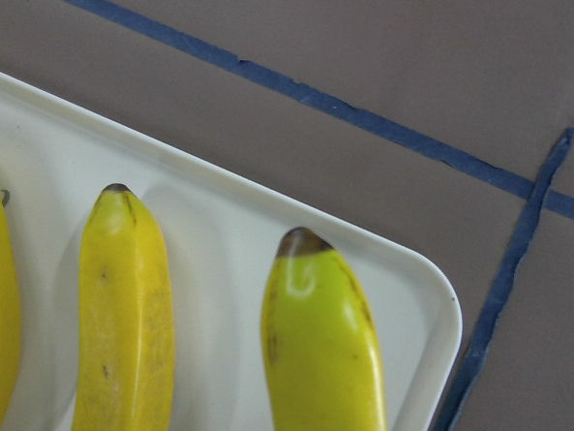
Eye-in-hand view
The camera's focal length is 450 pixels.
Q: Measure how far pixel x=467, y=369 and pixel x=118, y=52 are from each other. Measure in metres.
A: Estimated: 0.241 metres.
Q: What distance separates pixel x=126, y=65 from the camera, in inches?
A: Estimated at 9.6 inches.
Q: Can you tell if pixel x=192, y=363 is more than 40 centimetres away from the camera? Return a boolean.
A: false
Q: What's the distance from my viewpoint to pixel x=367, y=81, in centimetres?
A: Its depth is about 23.2 centimetres.
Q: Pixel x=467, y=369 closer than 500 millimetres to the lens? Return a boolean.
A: true
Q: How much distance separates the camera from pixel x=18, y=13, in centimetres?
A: That's 25.4 centimetres.
